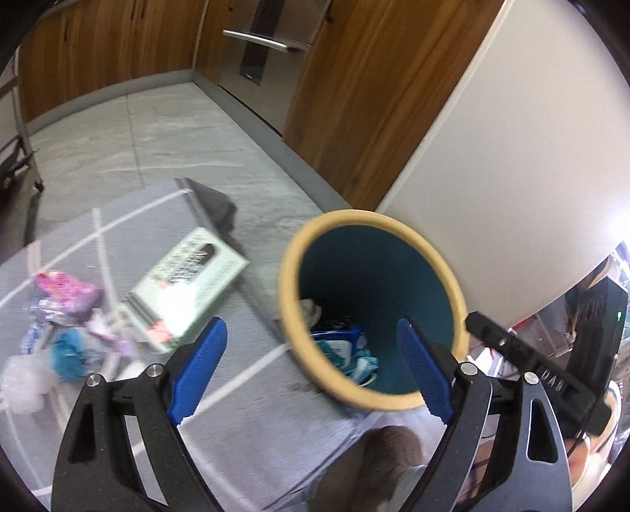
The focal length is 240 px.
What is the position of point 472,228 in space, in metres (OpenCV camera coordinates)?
(0.229, -0.043, 0.291)

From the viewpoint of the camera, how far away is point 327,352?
376 mm

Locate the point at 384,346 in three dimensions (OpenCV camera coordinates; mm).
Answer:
(137, 166, 421)

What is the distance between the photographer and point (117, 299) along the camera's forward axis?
192mm

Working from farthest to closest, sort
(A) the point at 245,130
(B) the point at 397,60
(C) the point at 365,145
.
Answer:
(A) the point at 245,130 → (C) the point at 365,145 → (B) the point at 397,60

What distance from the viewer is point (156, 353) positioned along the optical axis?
7.12 inches

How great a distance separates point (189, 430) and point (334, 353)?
27.0 centimetres

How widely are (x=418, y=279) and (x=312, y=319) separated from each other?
0.188 meters

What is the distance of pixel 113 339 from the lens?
17.0cm

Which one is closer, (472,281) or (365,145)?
(472,281)

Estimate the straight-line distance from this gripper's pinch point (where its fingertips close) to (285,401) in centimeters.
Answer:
11.8

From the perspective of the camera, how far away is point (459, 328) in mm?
271

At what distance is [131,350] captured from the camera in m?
0.172

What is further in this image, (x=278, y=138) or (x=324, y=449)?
(x=278, y=138)

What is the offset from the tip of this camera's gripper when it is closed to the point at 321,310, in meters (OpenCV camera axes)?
(0.019, 0.066, 0.327)

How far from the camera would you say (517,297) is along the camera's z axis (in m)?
0.259

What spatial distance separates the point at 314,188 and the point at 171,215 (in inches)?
18.83

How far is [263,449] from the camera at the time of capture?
0.161 meters

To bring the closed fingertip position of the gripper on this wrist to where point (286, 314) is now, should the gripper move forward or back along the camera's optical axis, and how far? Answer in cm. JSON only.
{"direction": "forward", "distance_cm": 8.2}

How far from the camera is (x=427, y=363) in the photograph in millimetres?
76

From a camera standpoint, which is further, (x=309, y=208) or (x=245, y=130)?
(x=245, y=130)

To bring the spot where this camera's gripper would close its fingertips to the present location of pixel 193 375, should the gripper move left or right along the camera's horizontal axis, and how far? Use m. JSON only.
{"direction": "left", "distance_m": 0.042}

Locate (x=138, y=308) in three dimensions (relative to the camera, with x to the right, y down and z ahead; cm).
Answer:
(-16.2, 4.7, 18.1)

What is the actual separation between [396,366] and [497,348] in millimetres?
250

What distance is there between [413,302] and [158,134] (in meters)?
1.008

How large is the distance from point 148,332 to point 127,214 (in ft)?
0.572

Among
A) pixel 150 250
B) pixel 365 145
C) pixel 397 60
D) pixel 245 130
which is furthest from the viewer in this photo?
pixel 245 130
